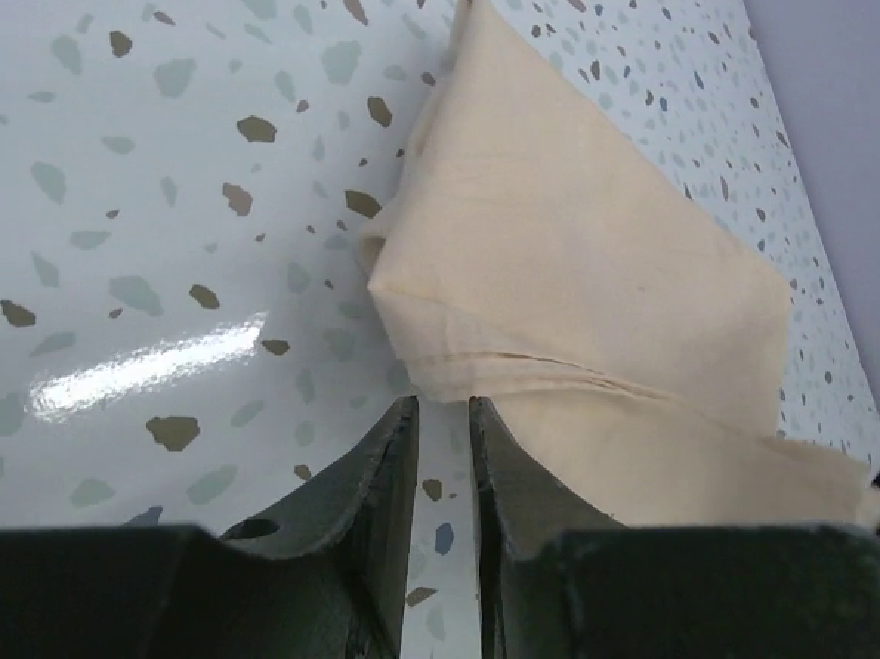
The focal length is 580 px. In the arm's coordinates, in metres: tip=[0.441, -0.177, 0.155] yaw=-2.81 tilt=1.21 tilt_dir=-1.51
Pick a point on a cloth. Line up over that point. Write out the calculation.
Cloth: at (547, 281)
Where the gripper would land: (269, 432)
Offset right in the picture ≈ 0.106 m
Offset up in the picture ≈ 0.074 m
Picture right, in the arm's axes = (cos(yaw), sin(yaw)) = (cos(-2.81), sin(-2.81)) = (-0.946, -0.326)
Picture up, in the arm's axes = (-sin(yaw), cos(yaw)) = (0.326, -0.946)
Move = offset right * picture right + offset up * picture up = 0.106 * (-0.946, -0.326) + 0.074 * (0.326, -0.946) = (-0.076, -0.105) m
Goal = tip + move = (0.441, -0.177) + (-0.076, -0.105) = (0.365, -0.282) m
Distance to move = sqrt((-0.076)^2 + (-0.105)^2) = 0.130 m
Lined up to begin with (within 0.02 m)? 0.130 >= 0.02, so no
